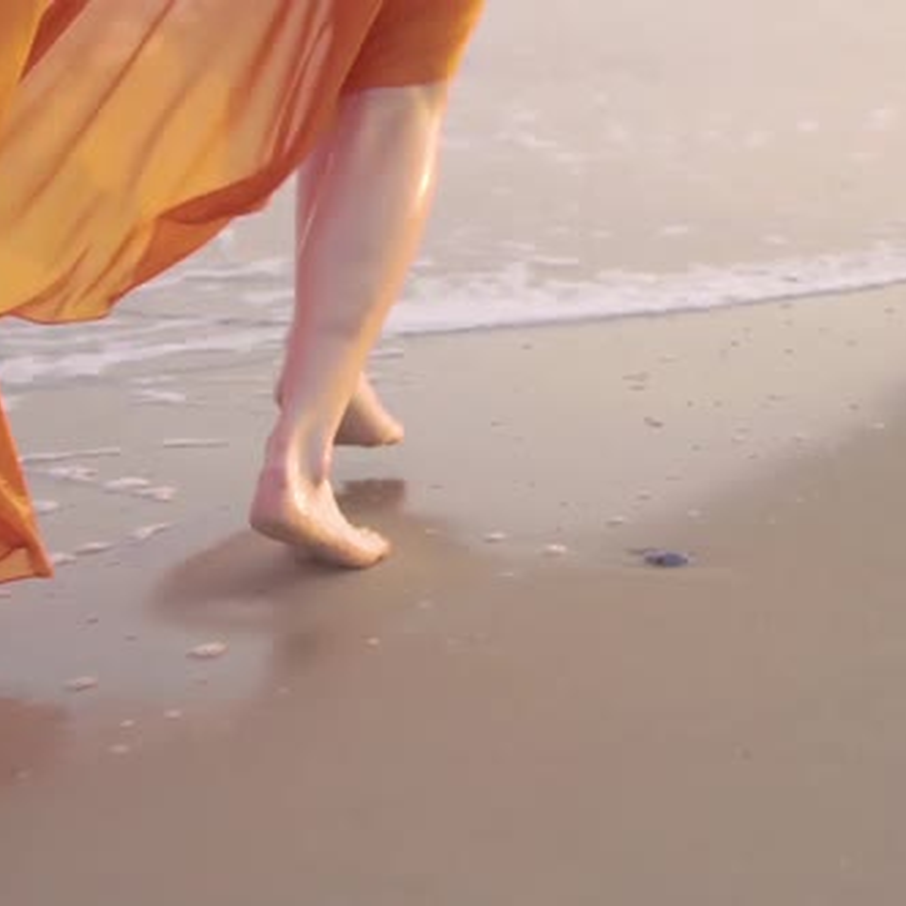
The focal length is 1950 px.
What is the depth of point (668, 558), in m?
2.359
